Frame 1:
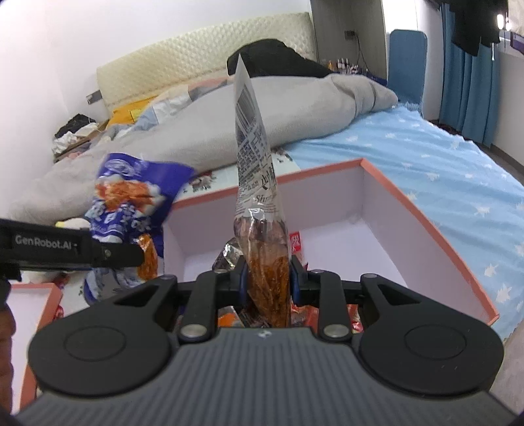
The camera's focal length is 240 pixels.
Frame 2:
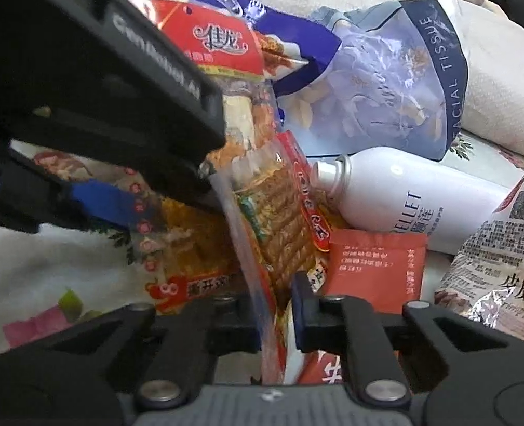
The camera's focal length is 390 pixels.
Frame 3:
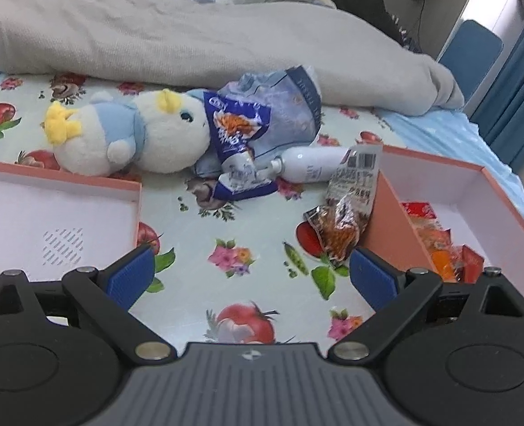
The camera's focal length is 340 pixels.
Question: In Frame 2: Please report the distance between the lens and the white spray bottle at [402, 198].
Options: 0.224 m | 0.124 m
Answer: 0.224 m

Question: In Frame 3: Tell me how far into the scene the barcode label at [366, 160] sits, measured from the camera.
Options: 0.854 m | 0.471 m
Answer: 0.471 m

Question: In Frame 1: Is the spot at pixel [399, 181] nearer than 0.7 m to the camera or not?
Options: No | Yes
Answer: Yes

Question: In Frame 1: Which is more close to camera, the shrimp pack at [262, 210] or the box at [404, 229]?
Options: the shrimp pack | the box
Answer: the shrimp pack

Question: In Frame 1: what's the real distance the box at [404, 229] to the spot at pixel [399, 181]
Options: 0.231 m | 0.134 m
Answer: 0.231 m

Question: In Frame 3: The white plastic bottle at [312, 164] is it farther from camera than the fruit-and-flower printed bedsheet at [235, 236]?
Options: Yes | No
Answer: Yes

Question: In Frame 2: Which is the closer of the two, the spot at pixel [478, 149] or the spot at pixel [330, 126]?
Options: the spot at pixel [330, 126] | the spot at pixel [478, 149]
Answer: the spot at pixel [330, 126]

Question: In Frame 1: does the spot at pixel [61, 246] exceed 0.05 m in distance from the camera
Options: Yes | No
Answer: Yes

